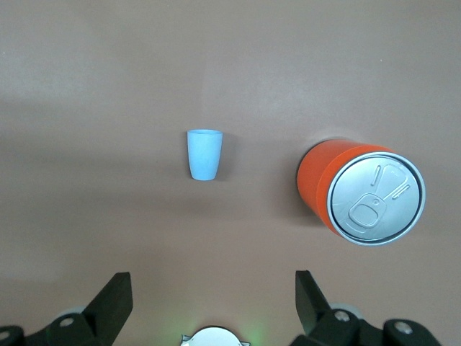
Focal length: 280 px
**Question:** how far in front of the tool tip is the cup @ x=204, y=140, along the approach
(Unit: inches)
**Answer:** Approximately 16.8 in.

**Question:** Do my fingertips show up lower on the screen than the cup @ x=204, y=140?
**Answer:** Yes.

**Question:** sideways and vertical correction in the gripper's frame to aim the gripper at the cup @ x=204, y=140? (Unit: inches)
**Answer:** Left: 1.7 in; up: 3.1 in.

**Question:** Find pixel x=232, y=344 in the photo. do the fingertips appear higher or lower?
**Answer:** Higher.

